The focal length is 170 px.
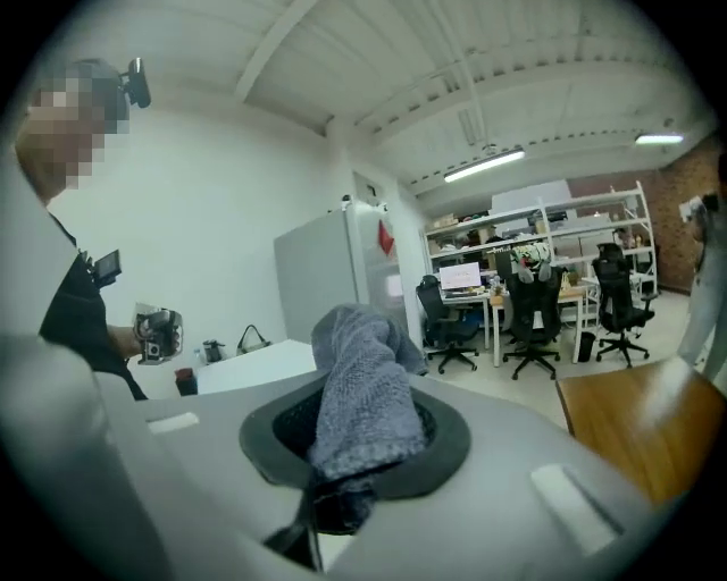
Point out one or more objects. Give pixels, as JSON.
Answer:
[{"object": "microwave", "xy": [256, 367]}, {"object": "cloth", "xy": [361, 381]}]

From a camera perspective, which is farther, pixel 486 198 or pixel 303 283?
pixel 486 198

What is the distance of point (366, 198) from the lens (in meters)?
1.378

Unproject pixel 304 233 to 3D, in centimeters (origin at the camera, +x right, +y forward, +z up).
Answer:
(-26.7, 74.2, 23.8)

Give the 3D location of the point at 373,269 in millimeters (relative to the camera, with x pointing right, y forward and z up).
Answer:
(38, 672, 62)

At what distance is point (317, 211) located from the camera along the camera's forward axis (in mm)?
1255

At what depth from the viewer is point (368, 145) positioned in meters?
1.545

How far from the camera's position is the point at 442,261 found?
2871mm

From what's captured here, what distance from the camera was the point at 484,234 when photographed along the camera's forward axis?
91.76 inches

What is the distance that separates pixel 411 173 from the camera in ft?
8.150

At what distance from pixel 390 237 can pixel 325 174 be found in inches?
40.47

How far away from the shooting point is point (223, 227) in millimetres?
757

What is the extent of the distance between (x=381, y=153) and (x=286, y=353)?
221.2 centimetres

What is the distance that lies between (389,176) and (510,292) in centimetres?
174.4

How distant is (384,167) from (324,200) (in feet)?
3.110

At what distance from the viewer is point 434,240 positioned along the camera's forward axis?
108.80 inches

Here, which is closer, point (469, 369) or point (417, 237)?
point (469, 369)

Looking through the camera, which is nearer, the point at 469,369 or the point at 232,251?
the point at 232,251
